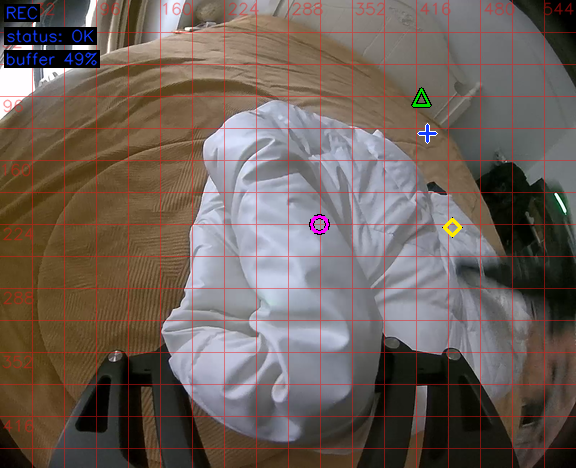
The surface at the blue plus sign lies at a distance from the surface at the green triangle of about 73 centimetres.
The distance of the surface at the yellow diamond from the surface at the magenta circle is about 27 centimetres.
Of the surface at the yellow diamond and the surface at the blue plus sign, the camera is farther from the surface at the blue plus sign.
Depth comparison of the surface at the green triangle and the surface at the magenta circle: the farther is the surface at the green triangle.
